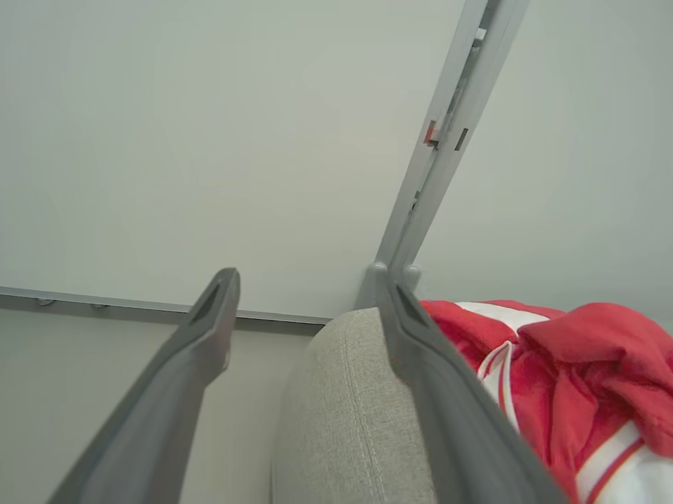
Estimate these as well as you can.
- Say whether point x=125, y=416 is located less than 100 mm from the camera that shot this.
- Yes.
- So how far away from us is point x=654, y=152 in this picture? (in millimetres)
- ~631 mm.
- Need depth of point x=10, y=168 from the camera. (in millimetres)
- ~468 mm.
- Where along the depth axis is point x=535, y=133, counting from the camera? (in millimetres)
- ~581 mm.
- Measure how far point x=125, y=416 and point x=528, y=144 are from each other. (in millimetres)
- ~667 mm.
